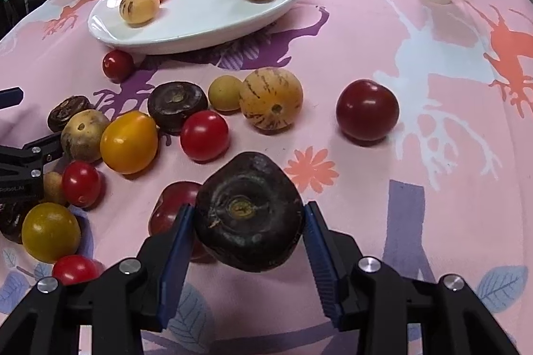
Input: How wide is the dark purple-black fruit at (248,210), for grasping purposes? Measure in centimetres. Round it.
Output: 4 centimetres.
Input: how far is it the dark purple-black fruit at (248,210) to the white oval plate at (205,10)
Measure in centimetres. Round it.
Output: 26 centimetres.
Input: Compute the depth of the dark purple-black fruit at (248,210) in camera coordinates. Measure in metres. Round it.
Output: 0.11 metres.
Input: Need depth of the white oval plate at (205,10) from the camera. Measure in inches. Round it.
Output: 12 inches.
